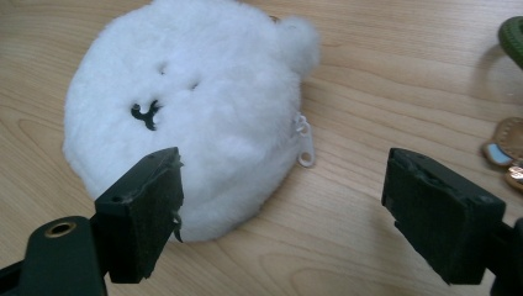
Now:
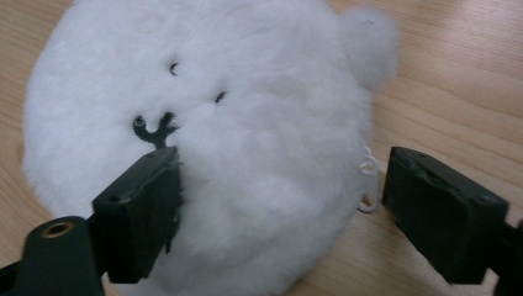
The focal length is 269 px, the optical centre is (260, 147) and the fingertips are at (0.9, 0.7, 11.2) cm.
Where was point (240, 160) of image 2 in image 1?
[208, 125]
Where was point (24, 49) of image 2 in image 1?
[64, 75]
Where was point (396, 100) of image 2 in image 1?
[335, 84]
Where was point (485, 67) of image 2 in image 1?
[404, 53]
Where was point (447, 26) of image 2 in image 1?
[378, 26]
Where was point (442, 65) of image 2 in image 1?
[371, 55]
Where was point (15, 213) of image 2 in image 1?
[59, 189]
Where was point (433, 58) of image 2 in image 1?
[365, 51]
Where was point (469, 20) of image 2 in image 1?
[395, 20]
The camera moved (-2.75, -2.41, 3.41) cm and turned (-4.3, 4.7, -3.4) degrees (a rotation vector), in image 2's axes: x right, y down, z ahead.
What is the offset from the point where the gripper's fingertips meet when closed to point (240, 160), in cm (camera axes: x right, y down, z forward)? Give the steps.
Same point in image 1: (208, 125)
Lens distortion: small
Corrected for the turn = (208, 125) rotated by (4.3, -4.7, 3.4) degrees = (186, 100)
Disparity in y = 100 - 160 = -60 px
Pixels from centre = 100 - 147 = -47 px
Depth = (focal length × move down - pixels from centre × move ahead) / disparity = (269 × (-2.41) - (-47) × 3.41) / (-60) = (-648.29 - (-160.27)) / (-60) = -488.02 / (-60) = 8.1 cm
Right of the camera = (x - centre x) × depth / focal length = (240 - 260) × 8.1 / 269 = -0.6 cm
Down from the camera = (y - centre y) × depth / focal length = (160 - 147) × 8.1 / 269 = 0.4 cm
From the fingertips = (right, down, depth) - fingertips = (-0.6, 0.4, 8.1) - (0.9, 0.7, 11.2) = (-1.5, -0.3, -3.1) cm
Is that point where the fingertips would close? maybe
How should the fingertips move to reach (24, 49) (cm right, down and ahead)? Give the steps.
Same point in image 1: (64, 75)
Lens distortion: small, but the shift is too small to rely on once the turn is undone
Depth by eye ≈ 16.6 cm
Right of the camera ≈ -14.8 cm
Down from the camera ≈ -6.1 cm
From the fingertips = (right, down, depth) - fingertips = (-14.8, -6.1, 16.6) - (0.9, 0.7, 11.2) = (-15.7, -6.8, 5.4) cm
Is that point where the fingertips would close? no
